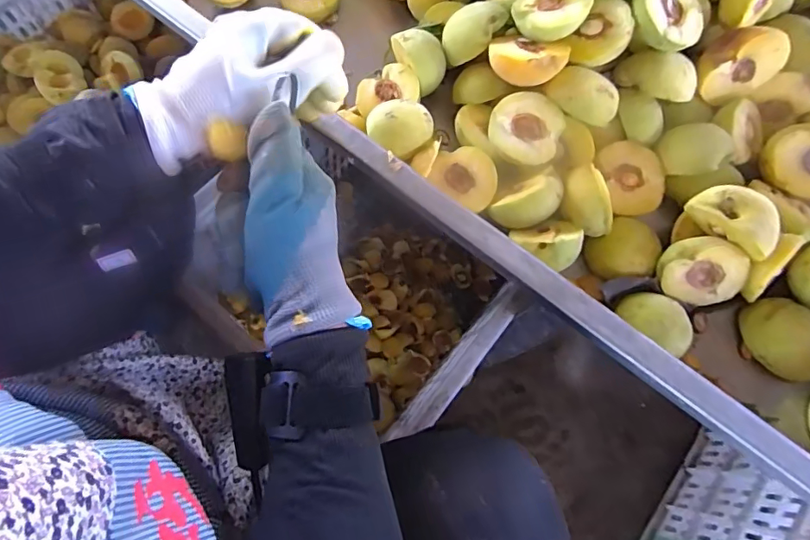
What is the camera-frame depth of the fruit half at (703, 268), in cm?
38.3
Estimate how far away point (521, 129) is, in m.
0.40
